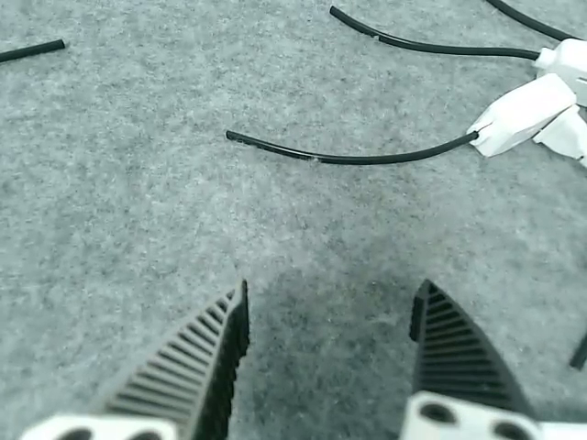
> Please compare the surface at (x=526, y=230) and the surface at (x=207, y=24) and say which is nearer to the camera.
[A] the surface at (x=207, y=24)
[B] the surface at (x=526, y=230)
B
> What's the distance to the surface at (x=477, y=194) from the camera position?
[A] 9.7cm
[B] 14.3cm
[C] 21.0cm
C
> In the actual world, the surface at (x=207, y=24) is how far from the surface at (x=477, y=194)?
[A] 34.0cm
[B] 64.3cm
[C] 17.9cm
C
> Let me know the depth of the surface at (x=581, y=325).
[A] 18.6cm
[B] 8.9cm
A
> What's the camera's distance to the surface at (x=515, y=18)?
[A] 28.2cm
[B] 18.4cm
A
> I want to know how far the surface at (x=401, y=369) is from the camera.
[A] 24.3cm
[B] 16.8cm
B
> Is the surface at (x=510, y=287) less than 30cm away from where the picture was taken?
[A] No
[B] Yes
B
